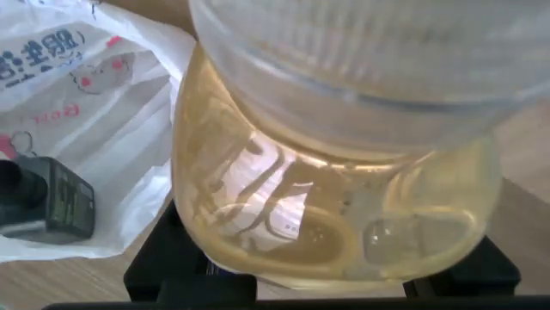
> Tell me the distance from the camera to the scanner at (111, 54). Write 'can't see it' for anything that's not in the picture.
can't see it
